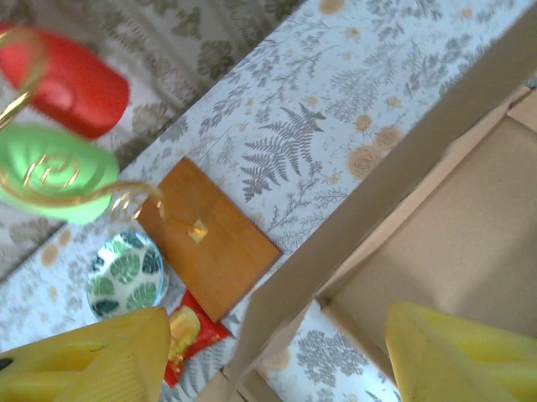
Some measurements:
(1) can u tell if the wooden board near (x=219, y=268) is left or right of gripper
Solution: Left
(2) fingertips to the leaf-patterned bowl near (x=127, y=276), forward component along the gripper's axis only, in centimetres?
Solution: 30.1 centimetres
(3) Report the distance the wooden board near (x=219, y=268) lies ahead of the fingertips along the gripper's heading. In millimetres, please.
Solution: 267 millimetres
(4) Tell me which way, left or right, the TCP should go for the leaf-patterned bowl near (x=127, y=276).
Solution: Left
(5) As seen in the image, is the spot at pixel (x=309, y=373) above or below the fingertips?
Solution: Below
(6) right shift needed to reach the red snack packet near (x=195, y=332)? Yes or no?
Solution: No
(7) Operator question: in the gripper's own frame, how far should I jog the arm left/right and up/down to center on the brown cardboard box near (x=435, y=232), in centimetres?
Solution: 16.6 centimetres right, 10.4 centimetres down
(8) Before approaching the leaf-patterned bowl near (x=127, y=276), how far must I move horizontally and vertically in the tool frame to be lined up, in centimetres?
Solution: 20.8 centimetres left, 22.8 centimetres down
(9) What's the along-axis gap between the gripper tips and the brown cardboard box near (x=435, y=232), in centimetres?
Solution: 22.0 centimetres
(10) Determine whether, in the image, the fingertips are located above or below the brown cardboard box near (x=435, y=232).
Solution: Below
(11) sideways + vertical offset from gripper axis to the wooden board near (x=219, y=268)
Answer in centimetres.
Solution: 6.9 centimetres left, 18.6 centimetres down
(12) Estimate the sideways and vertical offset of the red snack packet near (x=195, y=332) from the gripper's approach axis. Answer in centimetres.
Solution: 9.6 centimetres left, 24.6 centimetres down
